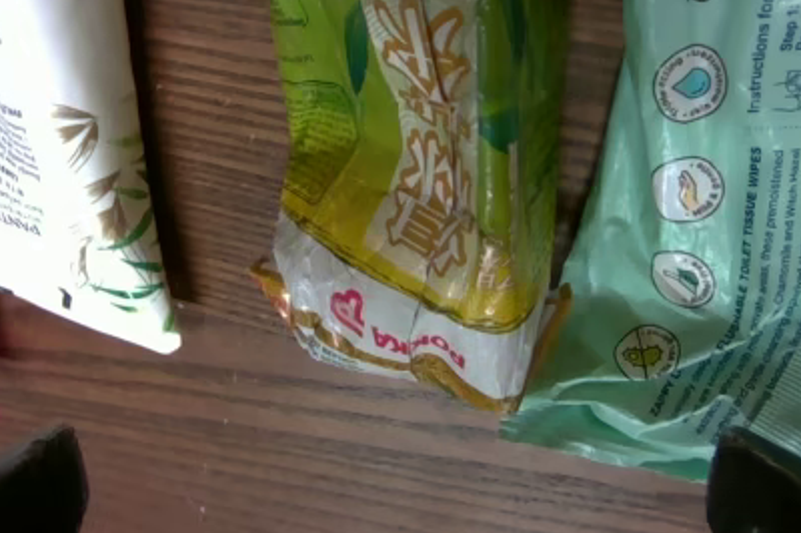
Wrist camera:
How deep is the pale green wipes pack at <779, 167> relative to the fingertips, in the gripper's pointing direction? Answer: Estimated 0.029 m.
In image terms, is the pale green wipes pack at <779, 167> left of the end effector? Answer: no
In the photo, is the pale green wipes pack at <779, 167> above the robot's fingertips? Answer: Yes.
